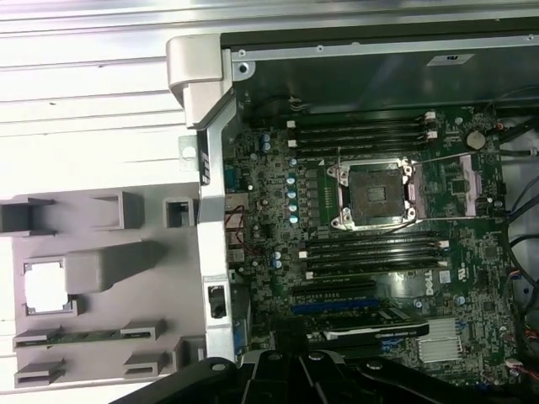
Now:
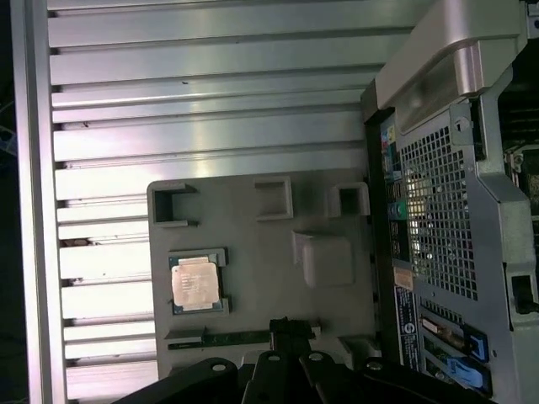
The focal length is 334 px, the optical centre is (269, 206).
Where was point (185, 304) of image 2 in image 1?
[37, 306]
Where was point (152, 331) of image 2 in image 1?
[13, 330]
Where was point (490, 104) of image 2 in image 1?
[215, 136]
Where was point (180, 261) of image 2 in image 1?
[34, 267]
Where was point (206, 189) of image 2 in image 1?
[66, 201]
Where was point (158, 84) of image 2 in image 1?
[23, 105]
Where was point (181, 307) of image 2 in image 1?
[34, 309]
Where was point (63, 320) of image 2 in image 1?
out of view
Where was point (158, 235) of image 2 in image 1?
[16, 243]
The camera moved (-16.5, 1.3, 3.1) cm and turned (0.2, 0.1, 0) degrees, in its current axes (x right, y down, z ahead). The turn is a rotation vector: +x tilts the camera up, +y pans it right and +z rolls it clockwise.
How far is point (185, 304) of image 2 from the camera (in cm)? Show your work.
Same point in image 1: (37, 306)
Lens distortion: small
With the camera's turn undone = (37, 306) rotated by (-0.2, -0.1, 0) degrees = (36, 307)
Parallax in x = 36 - 185 = -149 px
Pixels from centre = 36 - 269 = -233 px
Depth = (focal length × move right - pixels from centre × move ahead) / parallax = (334 × (-16.5) - (-233) × 3.1) / (-149) = (-5511 - (-722.3)) / (-149) = -4788.7 / (-149) = 32.1 cm
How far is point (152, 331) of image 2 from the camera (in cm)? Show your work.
Same point in image 1: (13, 330)
Lens distortion: small
With the camera's turn undone = (13, 330) rotated by (-0.2, -0.1, 0) degrees = (12, 331)
Parallax in x = 12 - 152 = -140 px
Pixels from centre = 12 - 269 = -257 px
Depth = (focal length × move right - pixels from centre × move ahead) / parallax = (334 × (-16.5) - (-257) × 3.1) / (-140) = (-5511 - (-796.7)) / (-140) = -4714.3 / (-140) = 33.7 cm
